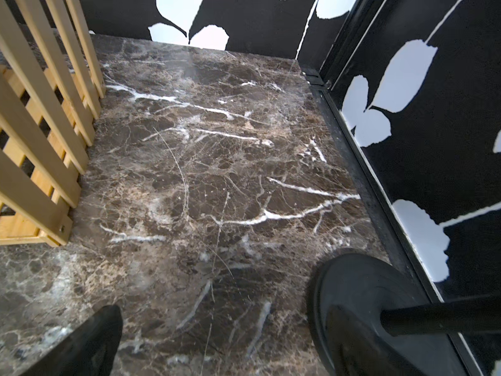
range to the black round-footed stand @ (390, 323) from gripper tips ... 5.8 inches
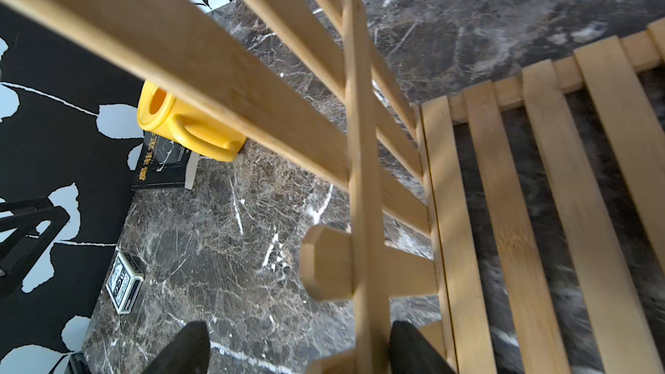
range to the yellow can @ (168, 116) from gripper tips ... 11.4 inches
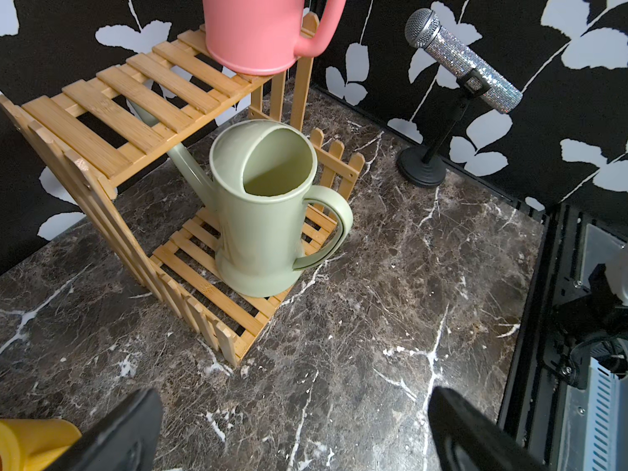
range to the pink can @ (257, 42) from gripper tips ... 10.5 inches
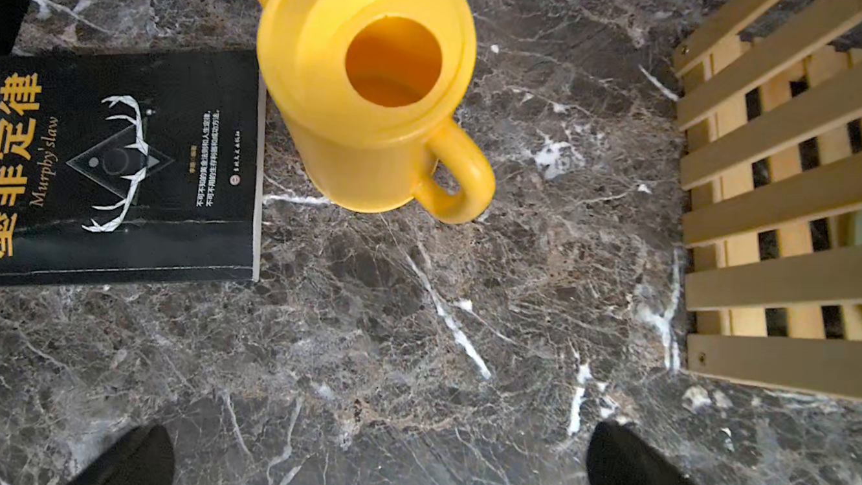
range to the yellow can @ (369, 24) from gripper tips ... 6.0 inches
